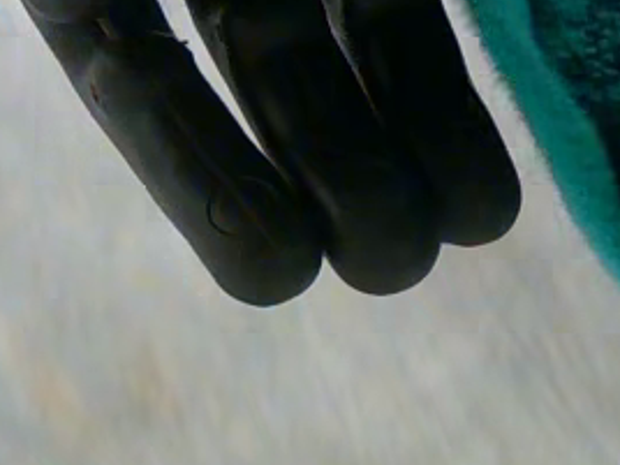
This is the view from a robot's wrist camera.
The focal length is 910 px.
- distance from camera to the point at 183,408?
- 64.1 centimeters
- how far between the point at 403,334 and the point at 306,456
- 11.2 centimeters
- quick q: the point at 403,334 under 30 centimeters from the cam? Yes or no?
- No
